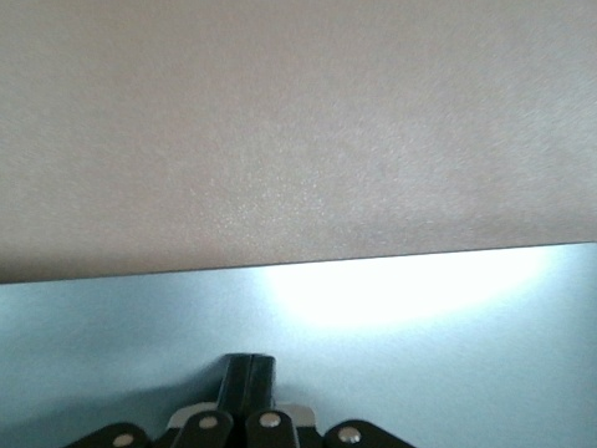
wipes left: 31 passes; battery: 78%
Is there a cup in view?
No, there's no cup.
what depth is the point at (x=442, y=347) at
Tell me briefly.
Estimated at 18.1 centimetres.
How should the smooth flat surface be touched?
Gently, to avoid scratching it.
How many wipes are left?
31 passes
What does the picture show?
A close view of a smooth, shiny silvery-blue surface meeting a plain beige-brown one, with a black gripper at the bottom edge.
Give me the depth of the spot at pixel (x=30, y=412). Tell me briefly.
Looks like 15.3 centimetres.
